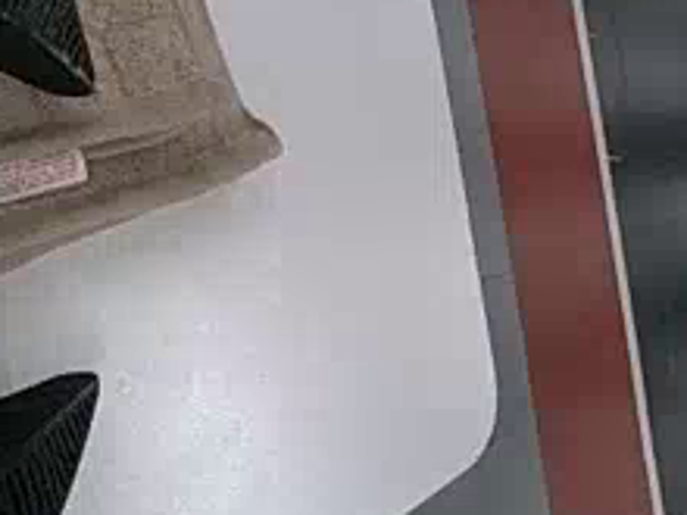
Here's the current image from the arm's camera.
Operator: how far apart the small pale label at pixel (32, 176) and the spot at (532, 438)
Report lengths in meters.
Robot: 2.16 m.
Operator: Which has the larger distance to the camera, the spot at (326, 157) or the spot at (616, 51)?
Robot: The spot at (616, 51).
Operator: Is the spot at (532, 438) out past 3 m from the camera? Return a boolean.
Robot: False
